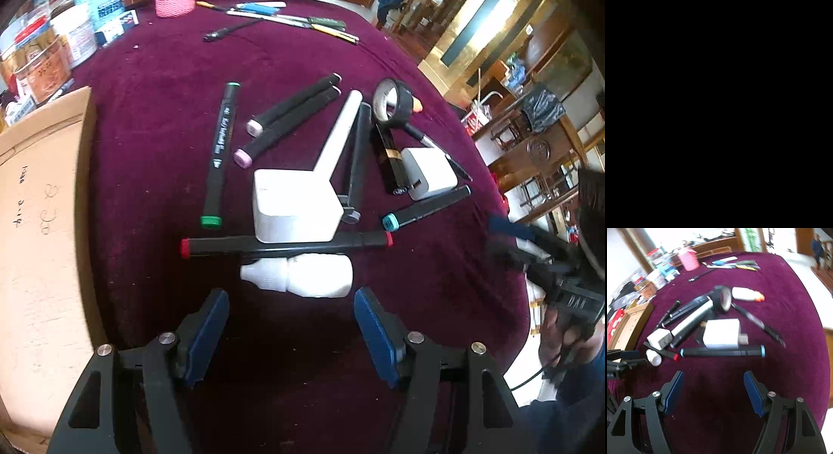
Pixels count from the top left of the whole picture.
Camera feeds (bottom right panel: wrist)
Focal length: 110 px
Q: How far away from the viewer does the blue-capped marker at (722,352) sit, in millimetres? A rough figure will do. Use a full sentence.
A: The distance from the camera to the blue-capped marker at (722,352) is 167 millimetres.
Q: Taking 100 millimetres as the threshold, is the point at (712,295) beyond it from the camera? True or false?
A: true
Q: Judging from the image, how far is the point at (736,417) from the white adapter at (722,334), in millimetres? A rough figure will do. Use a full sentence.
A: A straight line from the point at (736,417) to the white adapter at (722,334) would be 128 millimetres long.
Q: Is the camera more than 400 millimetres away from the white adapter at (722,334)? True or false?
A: false
